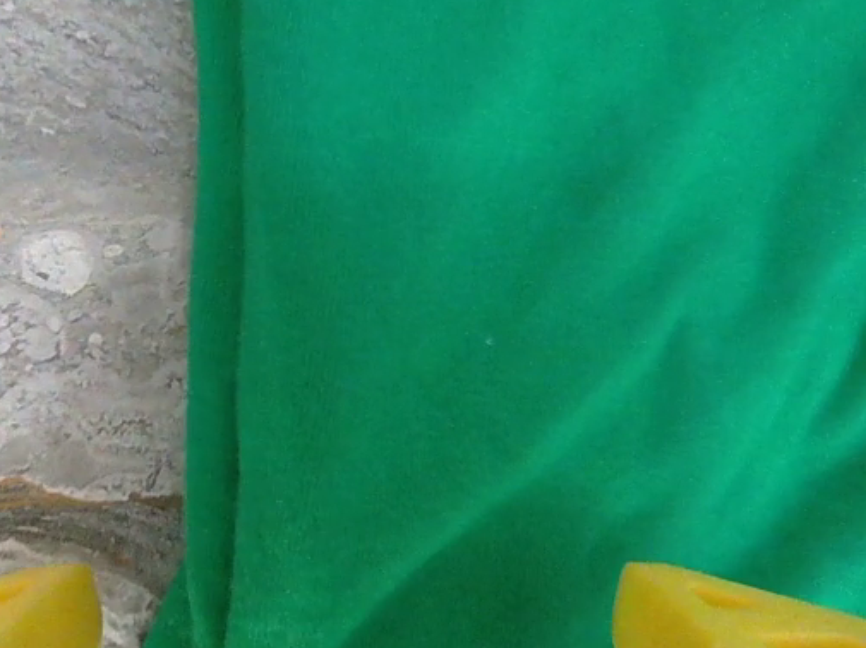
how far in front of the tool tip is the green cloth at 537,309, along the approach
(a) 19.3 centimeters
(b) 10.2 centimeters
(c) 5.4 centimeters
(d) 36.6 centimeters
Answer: (c) 5.4 centimeters
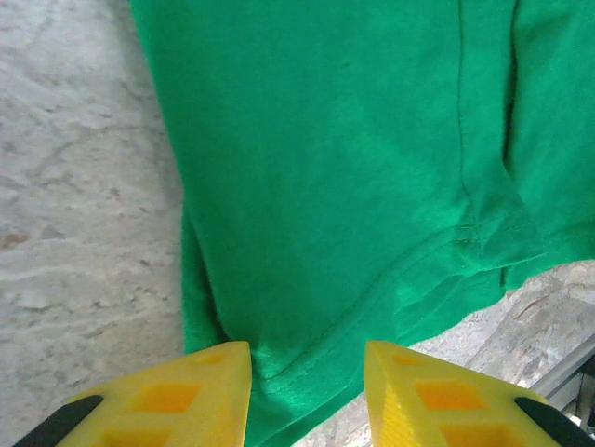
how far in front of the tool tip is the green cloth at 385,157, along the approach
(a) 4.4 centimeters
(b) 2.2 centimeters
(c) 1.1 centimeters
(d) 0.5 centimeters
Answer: (a) 4.4 centimeters
